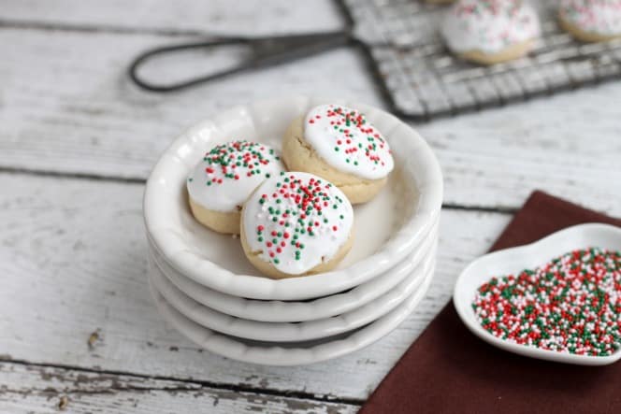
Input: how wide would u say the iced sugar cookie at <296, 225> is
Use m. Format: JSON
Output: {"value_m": 0.051}
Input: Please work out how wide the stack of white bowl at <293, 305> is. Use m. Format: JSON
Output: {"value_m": 0.130}
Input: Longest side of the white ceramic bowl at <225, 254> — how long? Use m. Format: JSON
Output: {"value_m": 0.142}
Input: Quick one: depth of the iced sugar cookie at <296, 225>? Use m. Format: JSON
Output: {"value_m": 0.457}
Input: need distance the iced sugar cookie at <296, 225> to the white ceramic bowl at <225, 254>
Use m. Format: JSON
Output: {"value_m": 0.049}
